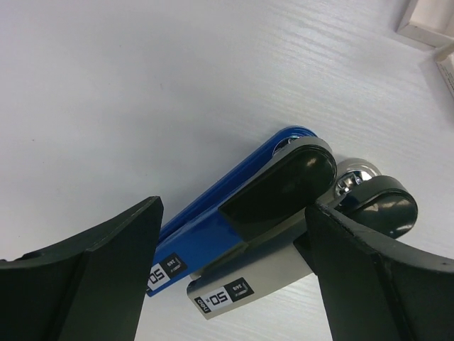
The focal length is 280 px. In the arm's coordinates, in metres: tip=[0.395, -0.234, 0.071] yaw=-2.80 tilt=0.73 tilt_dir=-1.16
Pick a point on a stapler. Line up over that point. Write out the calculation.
Stapler: at (241, 206)
Where the gripper would land: (232, 206)
Gap right in the picture ≈ 0.004 m
Gap up in the picture ≈ 0.001 m
Picture right, in the arm's axes = (cos(yaw), sin(yaw)) = (cos(-2.80), sin(-2.80)) = (-0.942, -0.335)
Picture up, in the arm's axes = (-sin(yaw), cos(yaw)) = (0.335, -0.942)
Move = gap right × picture right + gap up × picture up = 0.004 × (-0.942, -0.335) + 0.001 × (0.335, -0.942) = (-0.003, -0.002) m
Goal = tip + move = (0.395, -0.234) + (-0.003, -0.002) = (0.392, -0.236) m
Length of the move = √((-0.003)² + (-0.002)²) = 0.004 m
Lined up before moving (within 0.02 m)? 0.004 < 0.02, so yes
